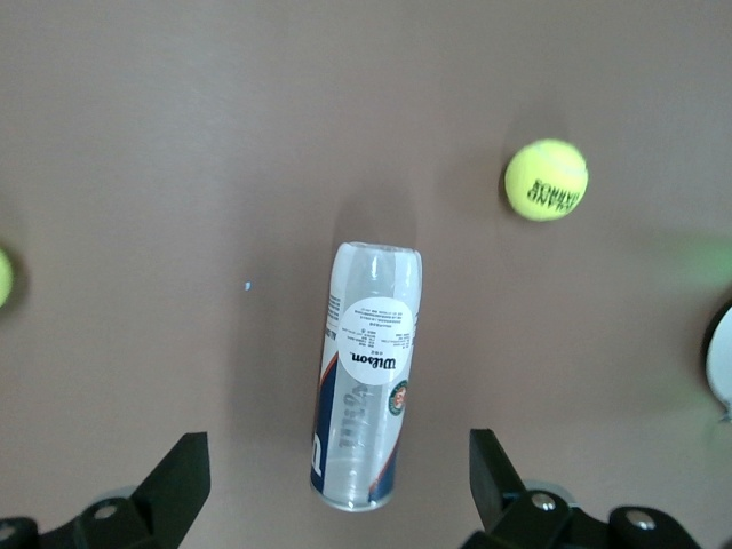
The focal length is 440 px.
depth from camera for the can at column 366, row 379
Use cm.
34.3 centimetres.

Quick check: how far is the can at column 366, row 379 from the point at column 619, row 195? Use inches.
Looks like 12.7 inches.

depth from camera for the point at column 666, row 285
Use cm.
48.4 centimetres, roughly.

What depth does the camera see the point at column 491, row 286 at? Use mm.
431 millimetres or so.

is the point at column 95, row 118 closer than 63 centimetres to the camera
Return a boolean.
true

